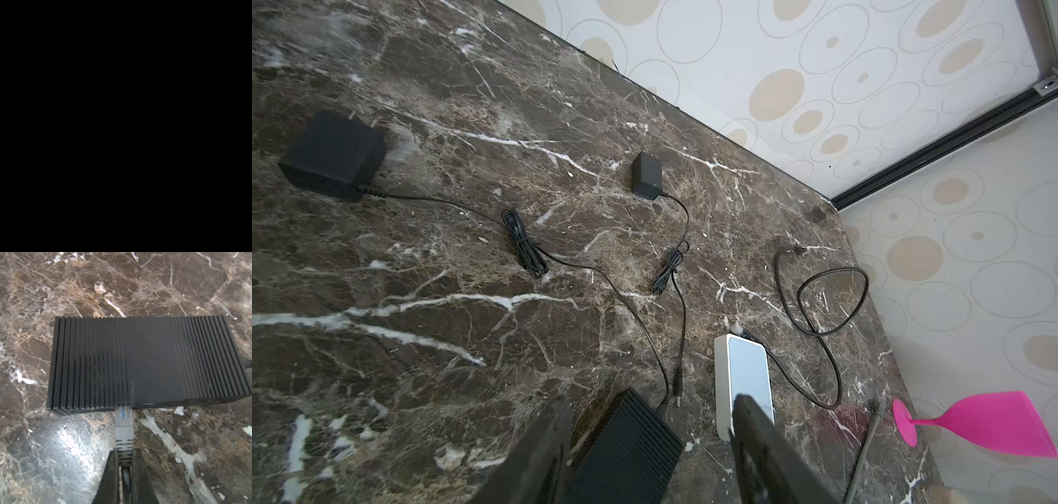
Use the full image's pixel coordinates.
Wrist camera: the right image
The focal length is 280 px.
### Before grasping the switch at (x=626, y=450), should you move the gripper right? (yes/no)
No.

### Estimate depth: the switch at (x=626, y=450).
Around 23 cm.

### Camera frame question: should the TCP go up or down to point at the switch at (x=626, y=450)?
Down.

